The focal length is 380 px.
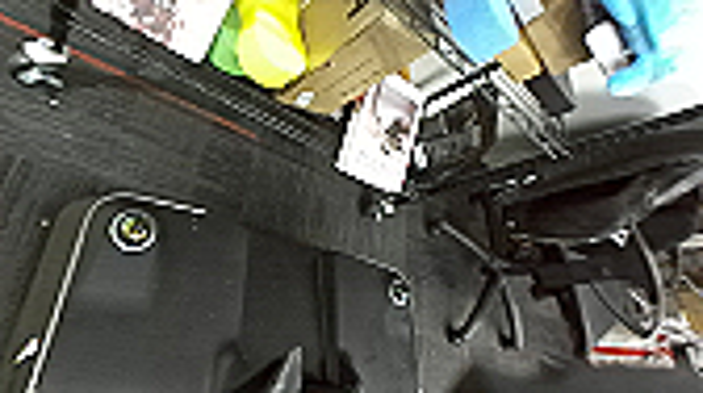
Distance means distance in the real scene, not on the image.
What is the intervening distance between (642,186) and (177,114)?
116.1 centimetres

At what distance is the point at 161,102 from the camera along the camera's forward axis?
2.718 ft

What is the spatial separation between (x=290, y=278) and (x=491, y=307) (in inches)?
41.09

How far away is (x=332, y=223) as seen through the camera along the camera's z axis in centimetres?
110.4

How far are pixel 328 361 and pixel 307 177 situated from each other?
56.1 centimetres

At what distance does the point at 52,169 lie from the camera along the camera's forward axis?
667 millimetres

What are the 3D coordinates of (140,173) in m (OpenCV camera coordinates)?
(-0.425, -0.069, 0.770)

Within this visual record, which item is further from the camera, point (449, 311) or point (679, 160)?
point (449, 311)

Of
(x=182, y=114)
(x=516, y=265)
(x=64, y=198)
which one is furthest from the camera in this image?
(x=516, y=265)

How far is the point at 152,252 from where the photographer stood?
0.501 meters

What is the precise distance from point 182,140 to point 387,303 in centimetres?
58.3

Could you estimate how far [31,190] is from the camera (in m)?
0.639

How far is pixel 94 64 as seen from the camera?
748mm

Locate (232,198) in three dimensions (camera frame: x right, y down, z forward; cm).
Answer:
(-27.4, -2.0, 90.0)

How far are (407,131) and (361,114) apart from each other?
0.144 meters

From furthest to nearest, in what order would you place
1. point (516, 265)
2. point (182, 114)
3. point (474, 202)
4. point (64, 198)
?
point (474, 202)
point (516, 265)
point (182, 114)
point (64, 198)

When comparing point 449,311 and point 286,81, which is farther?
point 449,311

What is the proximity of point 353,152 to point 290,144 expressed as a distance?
28.0cm

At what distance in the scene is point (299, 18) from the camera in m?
0.731

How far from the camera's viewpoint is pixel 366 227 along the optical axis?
1.194 m

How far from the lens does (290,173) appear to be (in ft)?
3.407

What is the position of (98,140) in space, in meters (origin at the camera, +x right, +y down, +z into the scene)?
(-0.484, -0.131, 0.728)

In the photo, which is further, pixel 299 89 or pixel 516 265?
pixel 516 265
